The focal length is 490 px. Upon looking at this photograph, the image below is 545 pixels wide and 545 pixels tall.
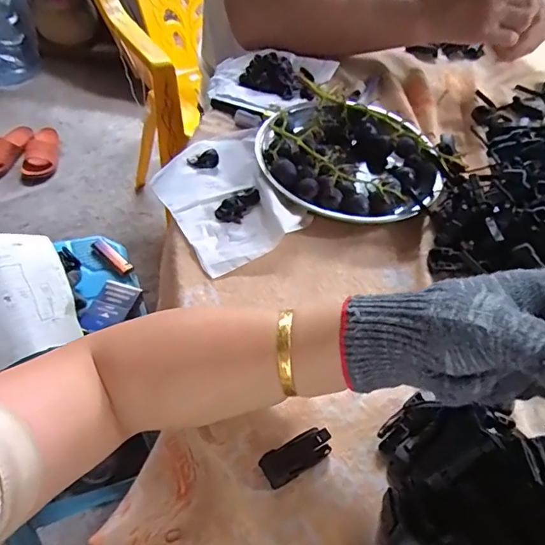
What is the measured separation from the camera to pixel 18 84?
6.703 feet

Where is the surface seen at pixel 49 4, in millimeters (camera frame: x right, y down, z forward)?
(-860, -1034, 1899)

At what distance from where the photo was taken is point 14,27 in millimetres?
1981

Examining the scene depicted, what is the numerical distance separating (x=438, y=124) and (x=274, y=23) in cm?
28.5

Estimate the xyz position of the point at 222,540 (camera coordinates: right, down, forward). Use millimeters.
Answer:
(-34, 181, 334)

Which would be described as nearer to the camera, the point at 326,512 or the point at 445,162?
the point at 326,512

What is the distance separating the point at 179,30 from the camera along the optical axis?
4.748ft

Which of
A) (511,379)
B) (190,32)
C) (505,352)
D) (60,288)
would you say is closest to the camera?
(505,352)

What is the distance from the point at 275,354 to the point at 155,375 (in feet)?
0.251

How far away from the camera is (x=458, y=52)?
2.395 feet

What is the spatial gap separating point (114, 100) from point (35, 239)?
151.0 centimetres

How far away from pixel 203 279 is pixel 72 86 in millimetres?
2010

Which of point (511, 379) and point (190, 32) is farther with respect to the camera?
point (190, 32)

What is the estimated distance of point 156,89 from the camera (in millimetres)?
1143

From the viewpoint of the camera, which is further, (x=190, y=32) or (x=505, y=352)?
(x=190, y=32)

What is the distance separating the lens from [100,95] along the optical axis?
2110 mm

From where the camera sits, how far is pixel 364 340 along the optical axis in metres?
0.278

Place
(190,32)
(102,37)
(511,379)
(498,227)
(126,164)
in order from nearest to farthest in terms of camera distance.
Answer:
(511,379), (498,227), (190,32), (126,164), (102,37)

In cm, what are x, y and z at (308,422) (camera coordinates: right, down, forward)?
(2.5, 10.4, 34.3)

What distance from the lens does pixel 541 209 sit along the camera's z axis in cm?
42.2

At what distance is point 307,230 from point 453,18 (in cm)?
37.4

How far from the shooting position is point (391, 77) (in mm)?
645

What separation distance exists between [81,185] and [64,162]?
0.359 feet
